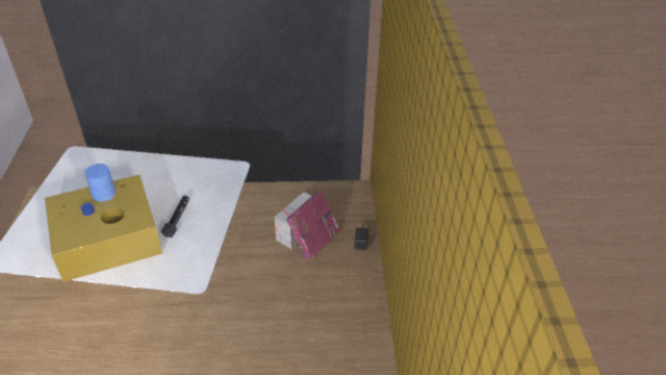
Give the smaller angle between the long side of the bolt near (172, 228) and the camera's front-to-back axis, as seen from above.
approx. 9 degrees
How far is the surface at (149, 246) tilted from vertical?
approx. 0 degrees
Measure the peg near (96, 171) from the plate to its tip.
approx. 2 inches
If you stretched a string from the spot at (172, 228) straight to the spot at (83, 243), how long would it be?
approx. 6 inches
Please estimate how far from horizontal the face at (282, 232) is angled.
approx. 90 degrees
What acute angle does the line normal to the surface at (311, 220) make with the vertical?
approx. 61 degrees
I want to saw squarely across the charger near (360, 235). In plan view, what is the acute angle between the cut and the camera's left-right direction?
approx. 5 degrees
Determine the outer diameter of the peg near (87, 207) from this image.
approx. 1 inch
